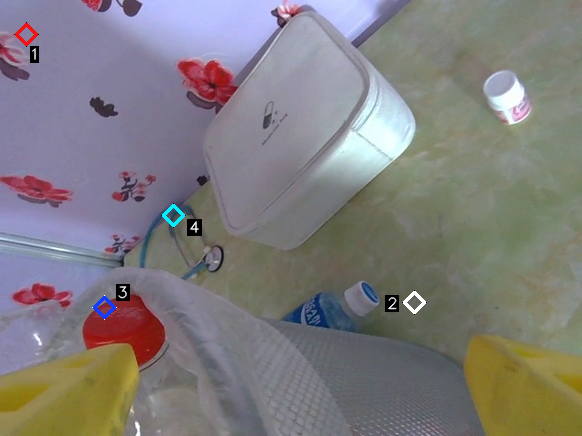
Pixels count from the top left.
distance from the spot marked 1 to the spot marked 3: 47.9 centimetres.
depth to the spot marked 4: 74.7 centimetres.
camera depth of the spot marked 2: 35.3 centimetres.
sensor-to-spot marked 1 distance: 44.6 centimetres.
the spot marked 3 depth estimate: 15.1 centimetres.
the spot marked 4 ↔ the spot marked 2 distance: 55.1 centimetres.
